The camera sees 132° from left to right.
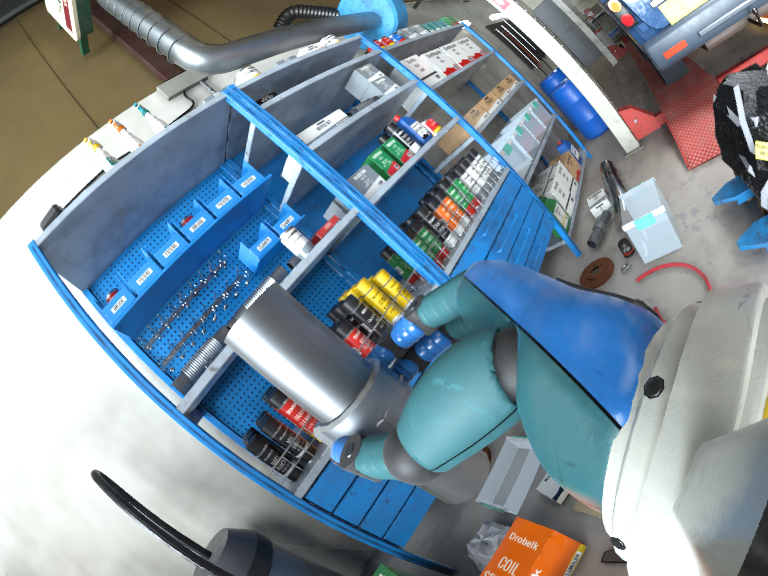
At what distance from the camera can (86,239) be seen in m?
0.92

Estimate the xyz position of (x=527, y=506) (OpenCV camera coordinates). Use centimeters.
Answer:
(55.8, 85.0, 102.3)

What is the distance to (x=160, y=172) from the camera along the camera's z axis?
3.660 feet

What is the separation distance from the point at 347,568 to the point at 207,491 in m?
0.82

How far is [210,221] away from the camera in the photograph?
1195mm

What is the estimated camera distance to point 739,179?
885 millimetres

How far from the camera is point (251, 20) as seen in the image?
201.6 cm

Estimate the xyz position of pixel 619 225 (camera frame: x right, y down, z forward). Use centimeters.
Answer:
(147.0, -39.0, 170.1)

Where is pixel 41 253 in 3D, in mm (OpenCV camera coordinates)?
(-1107, -111, 667)

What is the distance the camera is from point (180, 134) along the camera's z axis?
41.33 inches

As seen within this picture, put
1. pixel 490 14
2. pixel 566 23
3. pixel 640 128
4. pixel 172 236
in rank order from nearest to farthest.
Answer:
pixel 172 236, pixel 640 128, pixel 490 14, pixel 566 23

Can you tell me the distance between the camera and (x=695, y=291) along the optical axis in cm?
98.1

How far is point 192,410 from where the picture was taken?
43.80 inches

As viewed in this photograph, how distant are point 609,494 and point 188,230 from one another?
4.567 ft

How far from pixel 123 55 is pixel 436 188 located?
243.5cm

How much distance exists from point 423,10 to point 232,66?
3.41 m

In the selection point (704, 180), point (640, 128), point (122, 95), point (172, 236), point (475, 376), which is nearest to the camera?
point (475, 376)

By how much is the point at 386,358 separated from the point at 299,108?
5.366 ft

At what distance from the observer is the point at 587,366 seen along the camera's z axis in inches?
2.17

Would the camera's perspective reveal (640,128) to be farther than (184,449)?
Yes

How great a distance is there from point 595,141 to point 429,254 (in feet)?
9.95

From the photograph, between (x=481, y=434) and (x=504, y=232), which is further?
(x=504, y=232)

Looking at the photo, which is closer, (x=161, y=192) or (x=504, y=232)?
(x=161, y=192)
